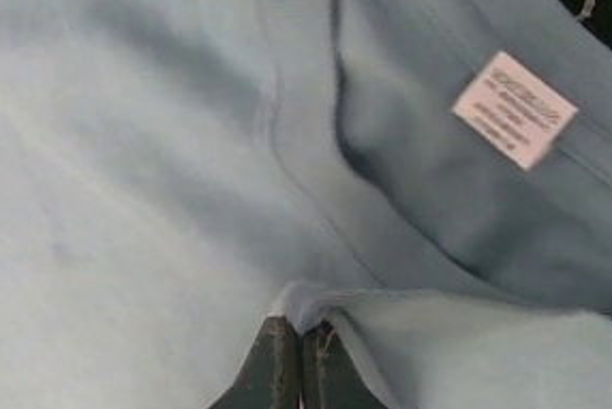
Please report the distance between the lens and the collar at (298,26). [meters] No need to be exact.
0.25 m
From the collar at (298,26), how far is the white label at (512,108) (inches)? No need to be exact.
3 in
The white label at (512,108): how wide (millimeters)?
26 mm
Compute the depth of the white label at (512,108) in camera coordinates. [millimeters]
216 mm
